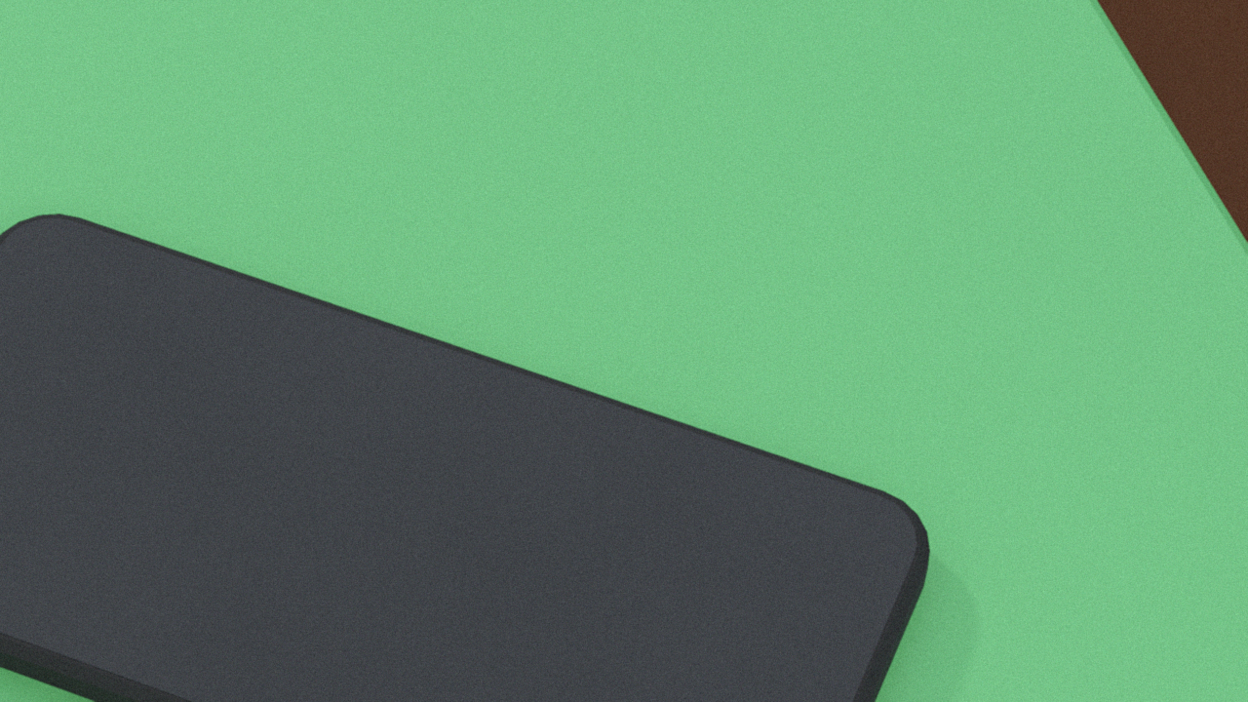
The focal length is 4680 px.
**Question:** How far does the spot at pixel 953,604 lie from the point of view of this shot?
1: 68.0 cm
2: 47.1 cm
**Answer:** 1: 68.0 cm

**Question:** How far away does the spot at pixel 96,622 sit from the point where this was shot?
1: 31.1 cm
2: 66.8 cm
3: 143.6 cm
**Answer:** 2: 66.8 cm

**Question:** Report the depth value at the spot at pixel 676,687.
1: 66.3 cm
2: 32.5 cm
**Answer:** 1: 66.3 cm

**Question:** Check whether the distance from the camera to the spot at pixel 14,124 is below 170 cm.
1: No
2: Yes
**Answer:** 2: Yes

